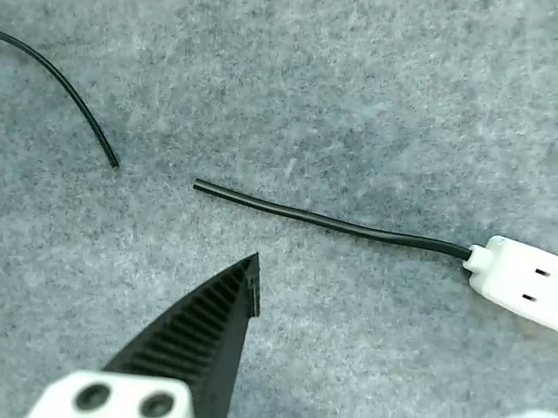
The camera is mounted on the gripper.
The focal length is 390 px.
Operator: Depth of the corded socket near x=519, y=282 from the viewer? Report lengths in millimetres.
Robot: 166
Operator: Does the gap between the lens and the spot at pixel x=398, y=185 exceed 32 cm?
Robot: no
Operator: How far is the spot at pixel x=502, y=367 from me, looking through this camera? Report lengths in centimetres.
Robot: 18.9
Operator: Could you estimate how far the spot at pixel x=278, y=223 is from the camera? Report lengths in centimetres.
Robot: 18.8
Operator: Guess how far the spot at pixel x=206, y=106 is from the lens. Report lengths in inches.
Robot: 7.3
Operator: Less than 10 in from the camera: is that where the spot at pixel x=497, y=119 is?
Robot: yes
